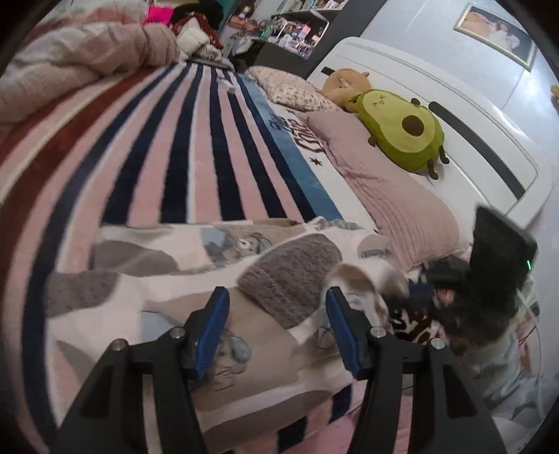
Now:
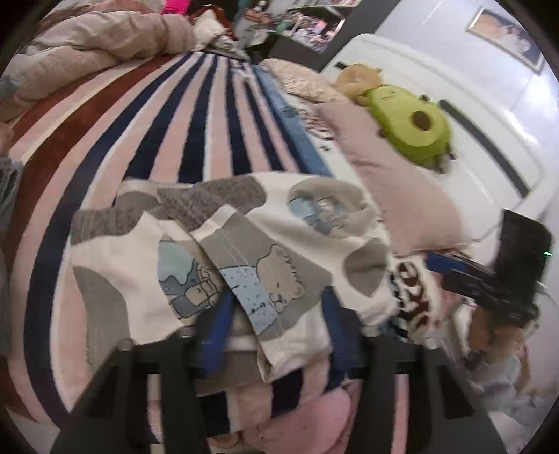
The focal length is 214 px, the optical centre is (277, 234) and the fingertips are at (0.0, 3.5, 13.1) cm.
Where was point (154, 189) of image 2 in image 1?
[133, 236]
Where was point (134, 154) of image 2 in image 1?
[112, 187]
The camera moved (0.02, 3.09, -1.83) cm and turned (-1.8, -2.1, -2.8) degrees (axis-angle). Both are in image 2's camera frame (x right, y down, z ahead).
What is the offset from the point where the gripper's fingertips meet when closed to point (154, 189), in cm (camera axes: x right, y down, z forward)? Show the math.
Same point in image 1: (133, 236)
Lens distortion: too large to triangulate
Estimated depth: about 16.8 cm
Right of the camera: about -11.2 cm
Down from the camera: about -4.1 cm
Offset = (right, down, depth) - fingertips = (-11.2, -4.1, 16.8) - (0.0, 3.5, 13.1) = (-11.2, -7.6, 3.7) cm
Between the fingers? no
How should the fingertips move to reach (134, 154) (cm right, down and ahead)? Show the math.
Same point in image 1: (112, 187)
Lens distortion: too large to triangulate
Estimated depth: about 21.1 cm
Right of the camera: about -18.0 cm
Down from the camera: about -10.0 cm
Offset = (right, down, depth) - fingertips = (-18.0, -10.0, 21.1) - (0.0, 3.5, 13.1) = (-18.0, -13.5, 8.0) cm
Between the fingers? no
